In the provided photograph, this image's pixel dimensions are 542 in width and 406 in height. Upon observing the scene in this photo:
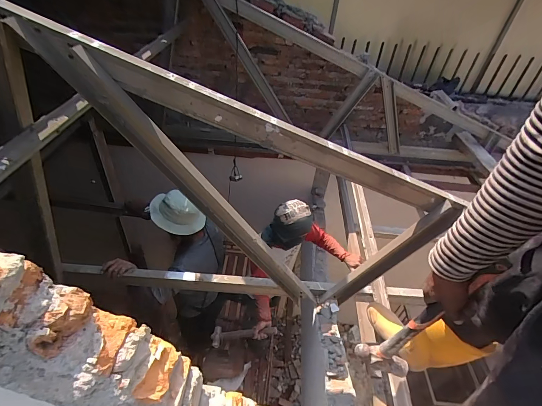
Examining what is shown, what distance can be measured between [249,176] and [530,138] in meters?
2.12

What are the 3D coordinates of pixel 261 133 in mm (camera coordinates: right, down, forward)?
(-26, -187, 796)

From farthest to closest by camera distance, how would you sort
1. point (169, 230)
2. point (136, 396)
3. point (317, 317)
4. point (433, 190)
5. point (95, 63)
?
point (317, 317)
point (169, 230)
point (433, 190)
point (95, 63)
point (136, 396)

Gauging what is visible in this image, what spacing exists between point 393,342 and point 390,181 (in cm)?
45.9

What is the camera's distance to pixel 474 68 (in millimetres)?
2171

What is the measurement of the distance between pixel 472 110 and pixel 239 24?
6.006 ft

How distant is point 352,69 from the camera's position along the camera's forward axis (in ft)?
6.66

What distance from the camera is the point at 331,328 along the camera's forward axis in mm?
1789

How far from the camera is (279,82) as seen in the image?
220.7 cm

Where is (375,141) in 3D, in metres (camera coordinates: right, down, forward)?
(0.828, -0.491, 2.358)

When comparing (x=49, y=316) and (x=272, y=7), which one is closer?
(x=49, y=316)

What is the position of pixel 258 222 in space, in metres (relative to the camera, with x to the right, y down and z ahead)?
(-0.100, 0.164, 2.463)

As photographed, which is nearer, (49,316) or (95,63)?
(49,316)

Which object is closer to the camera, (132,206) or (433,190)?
(433,190)

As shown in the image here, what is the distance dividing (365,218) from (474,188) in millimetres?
1279

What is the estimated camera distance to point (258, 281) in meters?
1.27

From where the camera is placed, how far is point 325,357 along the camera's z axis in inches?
61.47

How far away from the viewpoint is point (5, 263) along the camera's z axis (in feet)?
1.20

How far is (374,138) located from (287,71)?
0.87 metres

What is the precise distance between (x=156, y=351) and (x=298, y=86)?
2076 millimetres

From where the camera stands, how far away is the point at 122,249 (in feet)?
7.19

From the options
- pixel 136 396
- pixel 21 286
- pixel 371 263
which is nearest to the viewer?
pixel 21 286

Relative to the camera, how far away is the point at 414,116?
7.411 feet
